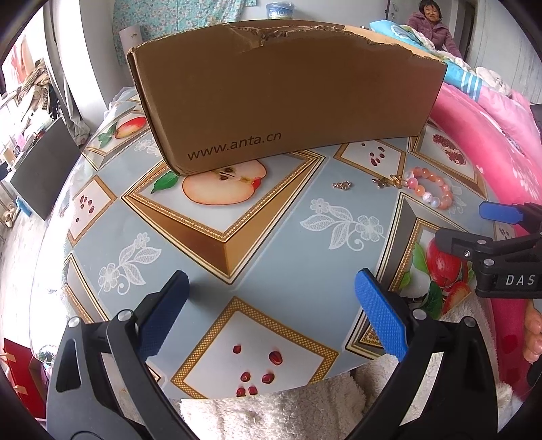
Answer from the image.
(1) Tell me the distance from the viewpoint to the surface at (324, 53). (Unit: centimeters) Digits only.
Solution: 11
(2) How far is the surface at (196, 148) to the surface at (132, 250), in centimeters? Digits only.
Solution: 9
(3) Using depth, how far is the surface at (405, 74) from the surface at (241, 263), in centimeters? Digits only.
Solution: 21
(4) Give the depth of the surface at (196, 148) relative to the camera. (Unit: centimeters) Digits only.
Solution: 14
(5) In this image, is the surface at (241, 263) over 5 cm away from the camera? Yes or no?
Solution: Yes
